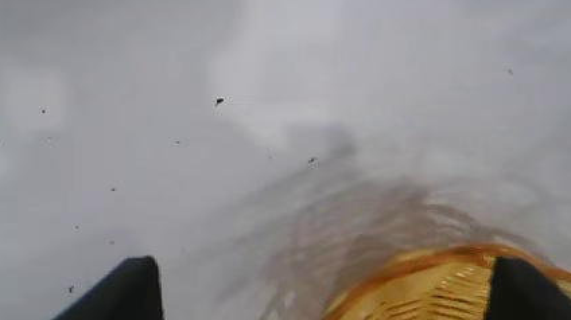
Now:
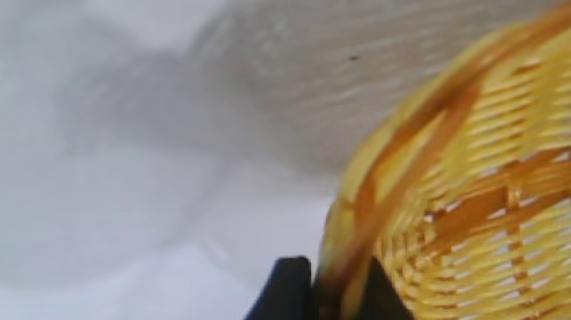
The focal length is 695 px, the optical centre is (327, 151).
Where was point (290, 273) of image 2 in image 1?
on the gripper
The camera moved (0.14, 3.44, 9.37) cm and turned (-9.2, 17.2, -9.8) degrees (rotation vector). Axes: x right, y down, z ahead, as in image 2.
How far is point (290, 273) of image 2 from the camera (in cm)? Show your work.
Match in image 1: it moves with the camera, so can't triangulate
Depth ≈ 11.2 cm
